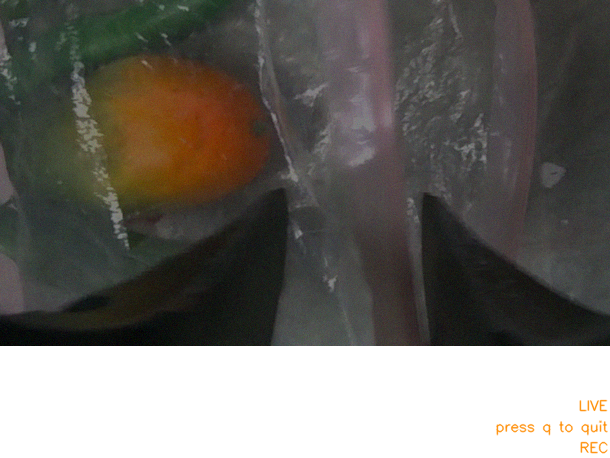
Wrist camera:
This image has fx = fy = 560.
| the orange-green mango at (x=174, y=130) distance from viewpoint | 20.2 centimetres. |
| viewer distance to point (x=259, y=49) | 22.9 centimetres. |
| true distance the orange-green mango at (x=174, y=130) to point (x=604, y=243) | 16.5 centimetres. |
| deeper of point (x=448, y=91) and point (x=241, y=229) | Point (x=448, y=91). |
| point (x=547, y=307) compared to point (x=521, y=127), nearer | Point (x=547, y=307). |
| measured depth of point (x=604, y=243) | 20.2 centimetres. |
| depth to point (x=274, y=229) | 12.1 centimetres. |
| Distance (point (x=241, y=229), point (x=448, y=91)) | 12.7 centimetres. |
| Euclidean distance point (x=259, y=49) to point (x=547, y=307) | 17.8 centimetres. |
